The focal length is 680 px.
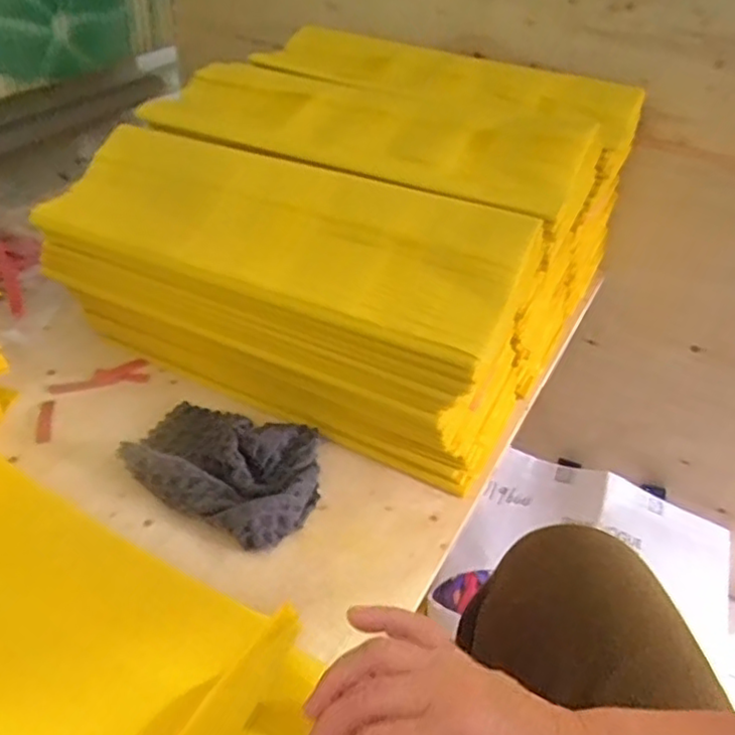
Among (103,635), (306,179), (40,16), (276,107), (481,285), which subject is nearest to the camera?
(103,635)

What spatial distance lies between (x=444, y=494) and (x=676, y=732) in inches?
9.16

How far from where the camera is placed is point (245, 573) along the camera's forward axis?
1.485 ft

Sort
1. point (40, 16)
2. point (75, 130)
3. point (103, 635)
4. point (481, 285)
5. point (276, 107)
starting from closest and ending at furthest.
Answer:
point (103, 635), point (481, 285), point (276, 107), point (40, 16), point (75, 130)

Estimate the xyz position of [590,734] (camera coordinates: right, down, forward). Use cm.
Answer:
(9.9, 16.2, 30.0)

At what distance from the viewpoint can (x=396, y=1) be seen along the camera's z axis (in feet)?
2.910

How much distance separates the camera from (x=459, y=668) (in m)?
0.305

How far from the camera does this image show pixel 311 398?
518mm

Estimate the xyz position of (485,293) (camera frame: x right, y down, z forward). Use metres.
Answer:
(0.077, -0.048, 0.439)

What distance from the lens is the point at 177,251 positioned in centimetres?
47.7

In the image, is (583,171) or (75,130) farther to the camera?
(75,130)

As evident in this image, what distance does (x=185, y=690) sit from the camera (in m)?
0.359

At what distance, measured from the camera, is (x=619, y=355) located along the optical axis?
2.741ft

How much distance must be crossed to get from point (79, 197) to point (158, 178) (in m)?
0.062

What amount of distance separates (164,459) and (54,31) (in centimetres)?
58.7

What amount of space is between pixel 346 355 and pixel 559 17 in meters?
0.534

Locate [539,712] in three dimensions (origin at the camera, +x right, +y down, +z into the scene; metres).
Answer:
(0.076, 0.154, 0.302)

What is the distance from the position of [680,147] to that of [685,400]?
0.983ft

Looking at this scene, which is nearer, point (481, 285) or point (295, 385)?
point (481, 285)

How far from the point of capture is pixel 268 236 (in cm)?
47.8

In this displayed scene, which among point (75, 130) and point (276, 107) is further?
point (75, 130)

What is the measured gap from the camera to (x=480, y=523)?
33.34 inches

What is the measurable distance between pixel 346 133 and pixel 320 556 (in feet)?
1.086
